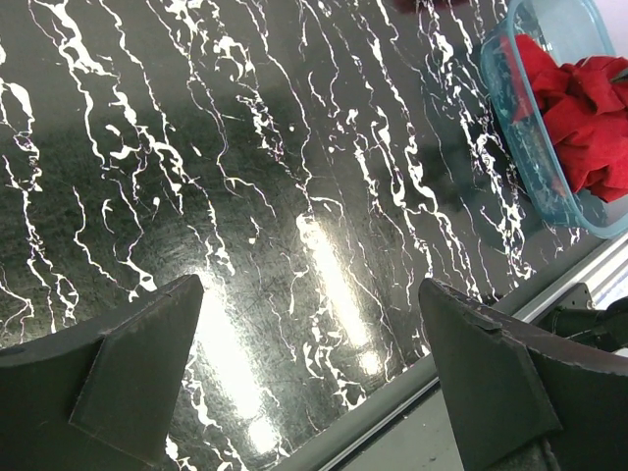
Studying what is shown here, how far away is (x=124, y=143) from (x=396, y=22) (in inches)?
14.73

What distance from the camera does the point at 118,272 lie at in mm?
303

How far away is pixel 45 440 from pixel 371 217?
1.256ft

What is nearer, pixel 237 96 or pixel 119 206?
pixel 119 206

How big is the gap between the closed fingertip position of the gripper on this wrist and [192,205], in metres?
0.222

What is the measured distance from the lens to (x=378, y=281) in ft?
1.381

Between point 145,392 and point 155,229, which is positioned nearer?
point 145,392

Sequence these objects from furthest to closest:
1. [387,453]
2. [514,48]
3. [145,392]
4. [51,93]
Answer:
[514,48] → [387,453] → [51,93] → [145,392]

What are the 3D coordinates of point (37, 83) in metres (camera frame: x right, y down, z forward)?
(-0.216, -0.121, 0.295)

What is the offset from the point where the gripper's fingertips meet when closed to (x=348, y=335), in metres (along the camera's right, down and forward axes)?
(0.036, 0.080, 0.245)

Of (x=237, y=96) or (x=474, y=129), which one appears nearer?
(x=237, y=96)

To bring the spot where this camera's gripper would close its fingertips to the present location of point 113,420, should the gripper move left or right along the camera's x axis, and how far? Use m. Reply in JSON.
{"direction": "left", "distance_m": 0.044}

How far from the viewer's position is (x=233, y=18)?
0.380 metres

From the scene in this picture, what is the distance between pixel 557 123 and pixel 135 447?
614mm

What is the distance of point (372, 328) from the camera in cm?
40.9

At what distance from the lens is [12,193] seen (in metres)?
0.278

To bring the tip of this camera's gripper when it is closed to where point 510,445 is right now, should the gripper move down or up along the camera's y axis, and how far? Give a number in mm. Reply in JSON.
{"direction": "down", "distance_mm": 26}

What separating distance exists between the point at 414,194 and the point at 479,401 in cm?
38.5

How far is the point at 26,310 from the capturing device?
0.273 metres

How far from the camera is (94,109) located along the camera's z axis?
0.311 meters

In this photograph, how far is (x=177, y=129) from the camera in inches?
13.38

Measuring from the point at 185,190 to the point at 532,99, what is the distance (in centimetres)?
43.4

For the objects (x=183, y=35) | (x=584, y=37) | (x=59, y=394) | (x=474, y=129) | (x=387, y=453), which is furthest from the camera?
(x=584, y=37)

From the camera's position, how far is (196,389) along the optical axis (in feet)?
1.048

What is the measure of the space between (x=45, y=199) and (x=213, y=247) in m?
0.131

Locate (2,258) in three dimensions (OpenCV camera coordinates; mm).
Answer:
(-223, 14, 270)

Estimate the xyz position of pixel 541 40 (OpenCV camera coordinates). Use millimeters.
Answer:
(383, -337, 641)
